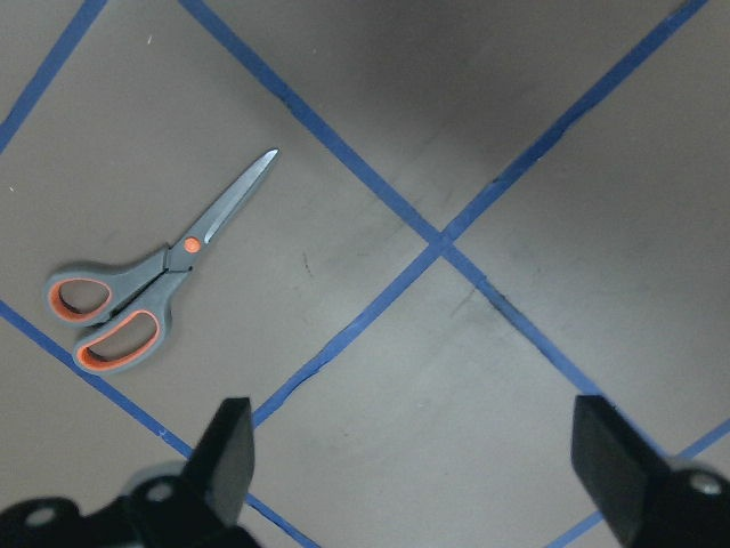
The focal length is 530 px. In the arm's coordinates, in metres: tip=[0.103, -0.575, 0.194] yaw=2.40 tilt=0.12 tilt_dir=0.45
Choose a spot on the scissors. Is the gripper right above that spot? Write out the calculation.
Scissors: at (138, 290)
Spot straight below the gripper: (411, 243)
Gap right in the picture ≈ -0.174 m
Gap up in the picture ≈ -0.028 m
Picture right, in the arm's axes = (cos(yaw), sin(yaw)) = (cos(2.40), sin(2.40)) = (-0.737, 0.675)
Picture up, in the arm's axes = (-sin(yaw), cos(yaw)) = (-0.675, -0.737)
Move = gap right · picture right + gap up · picture up = -0.174 · (-0.737, 0.675) + (-0.028) · (-0.675, -0.737) = (0.147, -0.097) m
Goal = tip + move = (0.103, -0.575) + (0.147, -0.097) = (0.250, -0.672) m
Length of the move = √(0.147² + (-0.097)²) = 0.176 m
Lined up (within 0.02 m)? 0.176 ≥ 0.02, so no
